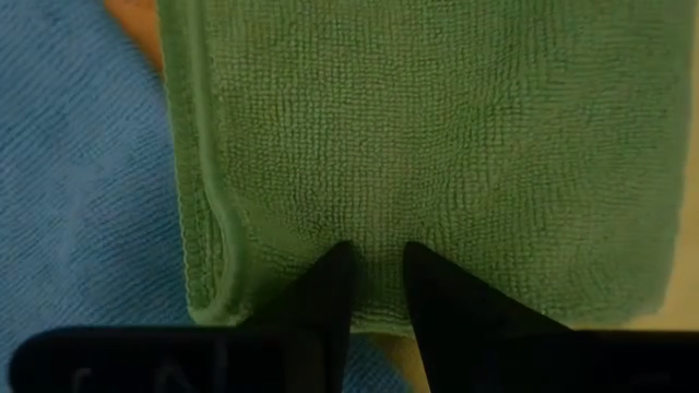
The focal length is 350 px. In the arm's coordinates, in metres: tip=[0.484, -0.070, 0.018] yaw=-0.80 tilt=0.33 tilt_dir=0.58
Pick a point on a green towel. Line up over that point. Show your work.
Green towel: at (462, 126)
Going straight down, the gripper lands at: (384, 261)
Gap right in the image ≈ 0.025 m
Gap up in the image ≈ 0.041 m
Image right, in the arm's axes = (cos(yaw), sin(yaw)) = (cos(-0.80), sin(-0.80)) = (0.697, -0.717)
Image up, in the arm's axes = (-sin(yaw), cos(yaw)) = (0.717, 0.697)
Move = gap right × image right + gap up × image up = 0.025 × (0.697, -0.717) + 0.041 × (0.717, 0.697) = (0.047, 0.011) m
Target = tip + move = (0.484, -0.070) + (0.047, 0.011) = (0.531, -0.059) m
Distance to move = √(0.047² + 0.011²) = 0.048 m
Already lined up (within 0.02 m)? 0.048 ≥ 0.02, so no
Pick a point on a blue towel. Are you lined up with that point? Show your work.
Blue towel: at (91, 254)
Going straight down, the gripper lands at: (384, 261)
Gap right in the image ≈ -0.088 m
Gap up in the image ≈ 0.003 m
Image right, in the arm's axes = (cos(yaw), sin(yaw)) = (cos(-0.80), sin(-0.80)) = (0.697, -0.717)
Image up, in the arm's axes = (-sin(yaw), cos(yaw)) = (0.717, 0.697)
Move = gap right × image right + gap up × image up = -0.088 × (0.697, -0.717) + 0.003 × (0.717, 0.697) = (-0.059, 0.065) m
Target = tip + move = (0.484, -0.070) + (-0.059, 0.065) = (0.425, -0.005) m
Distance to move = √((-0.059)² + 0.065²) = 0.088 m
Lined up (within 0.02 m)? 0.088 ≥ 0.02, so no
